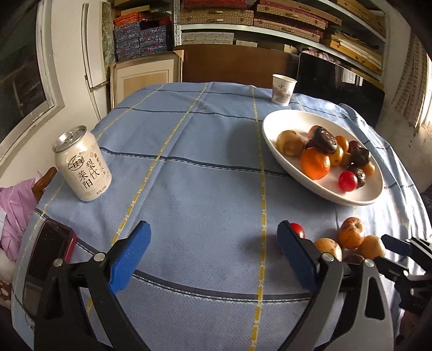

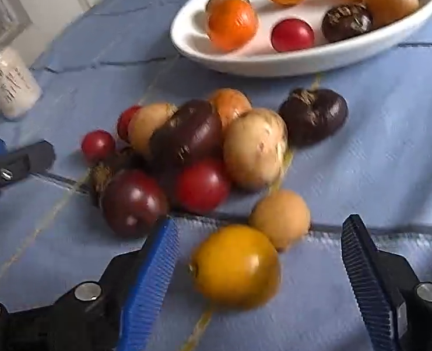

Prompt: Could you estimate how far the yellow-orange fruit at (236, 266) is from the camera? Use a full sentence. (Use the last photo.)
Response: Along the camera's viewing axis, the yellow-orange fruit at (236, 266) is 14.2 centimeters out.

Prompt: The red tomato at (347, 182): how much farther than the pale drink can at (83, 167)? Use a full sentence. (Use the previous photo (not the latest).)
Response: The red tomato at (347, 182) is more remote from the camera than the pale drink can at (83, 167) by 3.2 centimeters.

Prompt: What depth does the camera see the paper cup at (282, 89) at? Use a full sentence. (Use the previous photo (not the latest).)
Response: The camera is separated from the paper cup at (282, 89) by 38.7 centimeters.

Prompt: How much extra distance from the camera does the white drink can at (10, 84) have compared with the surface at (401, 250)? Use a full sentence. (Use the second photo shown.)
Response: The white drink can at (10, 84) is farther from the camera than the surface at (401, 250) by 25.2 centimeters.

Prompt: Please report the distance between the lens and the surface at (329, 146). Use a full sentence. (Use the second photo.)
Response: The camera sees the surface at (329, 146) at a depth of 20.2 centimeters.

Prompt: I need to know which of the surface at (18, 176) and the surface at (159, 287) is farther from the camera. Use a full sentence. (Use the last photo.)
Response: Comparing the surface at (159, 287) and the surface at (18, 176), the more distant object is the surface at (18, 176).

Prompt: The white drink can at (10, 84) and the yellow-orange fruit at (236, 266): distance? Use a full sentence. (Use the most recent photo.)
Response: The segment joining the white drink can at (10, 84) and the yellow-orange fruit at (236, 266) has a length of 40.0 centimeters.

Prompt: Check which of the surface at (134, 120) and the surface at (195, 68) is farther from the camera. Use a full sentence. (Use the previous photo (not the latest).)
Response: Comparing the surface at (195, 68) and the surface at (134, 120), the more distant object is the surface at (195, 68).

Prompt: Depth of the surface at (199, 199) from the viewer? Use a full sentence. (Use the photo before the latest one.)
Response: The camera is separated from the surface at (199, 199) by 19.7 centimeters.

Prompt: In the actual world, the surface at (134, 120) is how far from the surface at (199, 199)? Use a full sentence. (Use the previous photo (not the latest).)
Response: The 3D distance between the surface at (134, 120) and the surface at (199, 199) comes to 26.4 centimeters.

